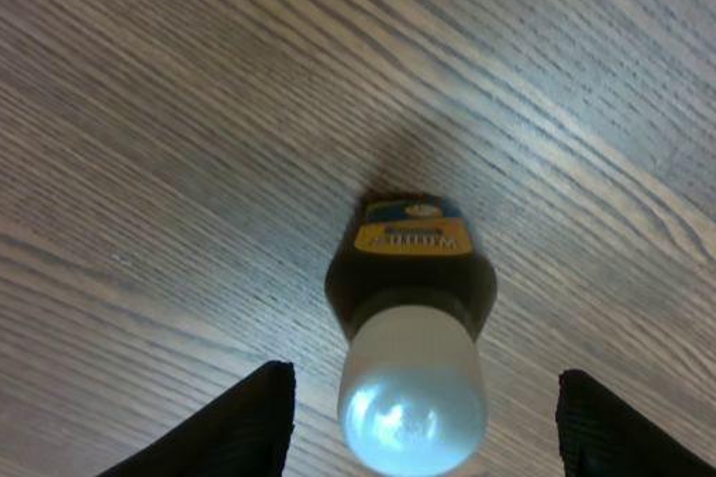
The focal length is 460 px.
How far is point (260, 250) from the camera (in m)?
0.19
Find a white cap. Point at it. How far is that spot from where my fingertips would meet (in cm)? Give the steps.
Where the fingertips would meet: pixel (420, 386), depth ≈ 9.5 cm
White cap: pixel (412, 394), depth ≈ 8.4 cm
Forward = object depth - fingertip depth = 8.4 - 9.5 = -1.1 cm
Right of the fingertips ≈ -0.1 cm
Down from the fingertips ≈ -0.3 cm
Straight-line distance = √(forward² + right² + down²) = √((-1.1)² + (-0.1)² + (-0.3)²) = 1.1 cm
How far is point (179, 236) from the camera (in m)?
0.19
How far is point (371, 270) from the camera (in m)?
0.12
